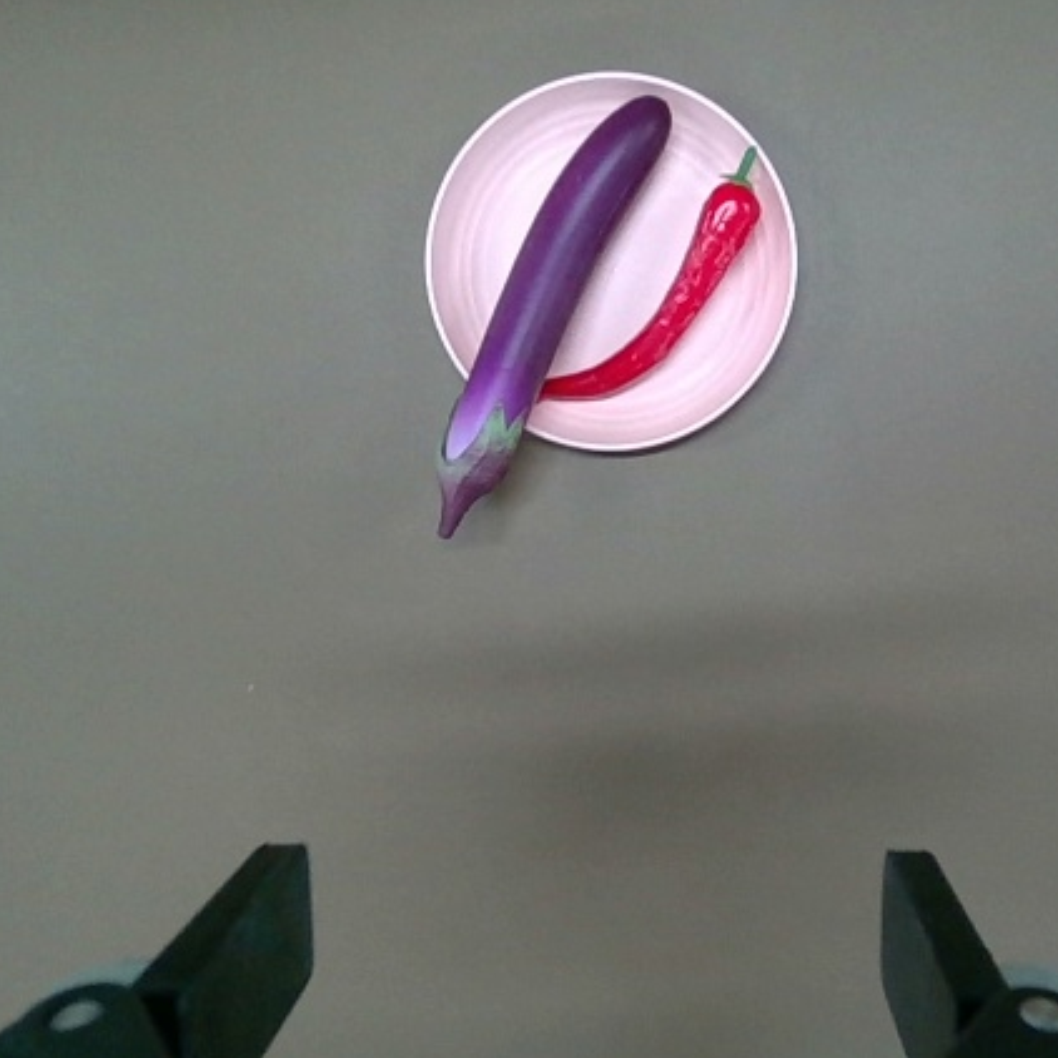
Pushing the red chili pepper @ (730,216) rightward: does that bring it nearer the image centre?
No
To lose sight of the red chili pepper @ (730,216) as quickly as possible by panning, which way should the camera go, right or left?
Left
